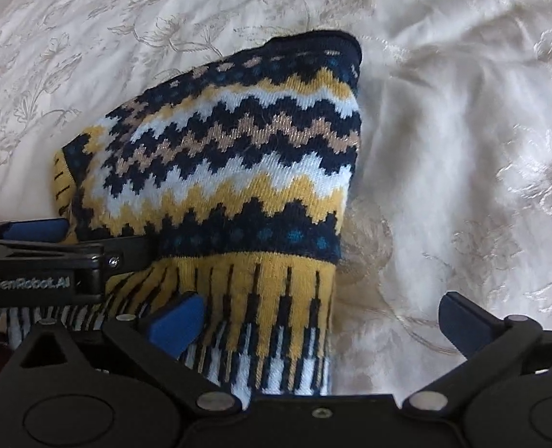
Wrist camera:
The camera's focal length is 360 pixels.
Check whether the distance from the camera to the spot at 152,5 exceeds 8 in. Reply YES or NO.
YES.
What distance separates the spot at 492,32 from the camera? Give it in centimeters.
Around 20.1 cm.
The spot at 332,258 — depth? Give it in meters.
Around 0.145 m.
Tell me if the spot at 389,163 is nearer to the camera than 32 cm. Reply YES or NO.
YES.
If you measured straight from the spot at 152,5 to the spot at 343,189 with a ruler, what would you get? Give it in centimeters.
Around 34.6 cm.
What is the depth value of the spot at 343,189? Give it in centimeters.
Around 15.7 cm.
